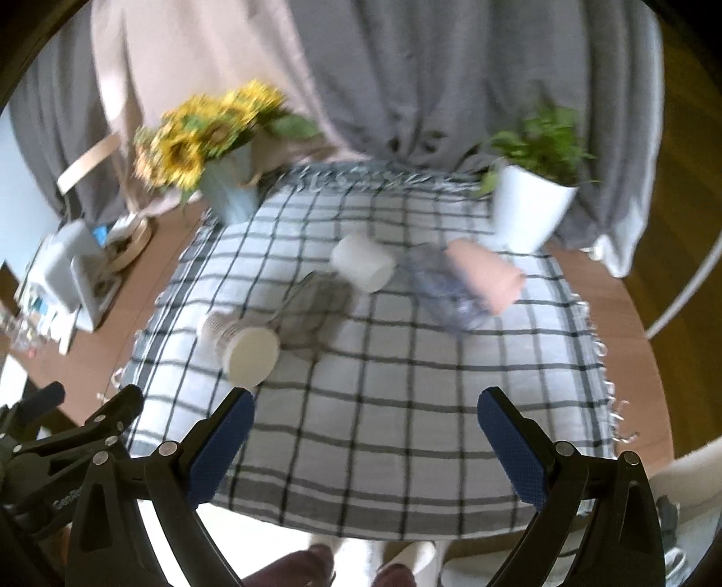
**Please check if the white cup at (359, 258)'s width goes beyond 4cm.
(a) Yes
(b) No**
a

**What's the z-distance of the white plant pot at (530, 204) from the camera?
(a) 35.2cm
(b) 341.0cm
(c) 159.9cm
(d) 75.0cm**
a

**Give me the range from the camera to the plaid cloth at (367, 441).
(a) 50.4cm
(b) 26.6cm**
b

